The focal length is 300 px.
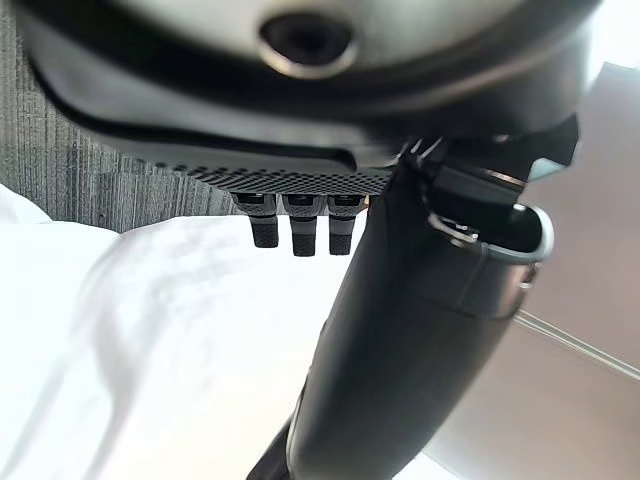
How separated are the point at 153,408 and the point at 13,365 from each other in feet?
0.293

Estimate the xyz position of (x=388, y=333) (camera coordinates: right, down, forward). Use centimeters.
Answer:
(1.1, 1.7, 6.3)

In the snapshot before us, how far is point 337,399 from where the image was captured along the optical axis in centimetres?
7.4

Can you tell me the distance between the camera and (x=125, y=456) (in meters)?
0.199

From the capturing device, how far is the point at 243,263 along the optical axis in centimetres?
38.0

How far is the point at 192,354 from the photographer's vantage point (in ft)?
0.870

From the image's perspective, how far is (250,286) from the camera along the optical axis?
1.173 feet

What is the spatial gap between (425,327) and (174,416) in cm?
24.4

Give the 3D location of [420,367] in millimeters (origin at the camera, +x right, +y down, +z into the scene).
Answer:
(18, 24, 64)

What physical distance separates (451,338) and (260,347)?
27.8 centimetres

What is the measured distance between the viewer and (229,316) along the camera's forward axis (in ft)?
1.023

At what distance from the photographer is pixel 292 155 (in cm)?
6.2

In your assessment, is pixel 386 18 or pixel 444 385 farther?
pixel 444 385

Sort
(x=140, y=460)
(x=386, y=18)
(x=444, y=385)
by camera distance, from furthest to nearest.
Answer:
(x=140, y=460), (x=444, y=385), (x=386, y=18)

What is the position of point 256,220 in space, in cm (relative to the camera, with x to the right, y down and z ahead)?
(-4.3, -1.7, 16.6)

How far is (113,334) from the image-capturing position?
24.7 centimetres

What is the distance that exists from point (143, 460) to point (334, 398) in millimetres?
211

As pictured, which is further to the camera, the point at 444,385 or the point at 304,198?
the point at 304,198

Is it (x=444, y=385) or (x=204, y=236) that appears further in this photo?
(x=204, y=236)

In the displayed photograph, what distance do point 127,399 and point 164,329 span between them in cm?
6.2

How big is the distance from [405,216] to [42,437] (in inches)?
9.94

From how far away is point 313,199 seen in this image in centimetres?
13.9

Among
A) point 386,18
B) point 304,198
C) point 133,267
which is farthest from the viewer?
point 133,267
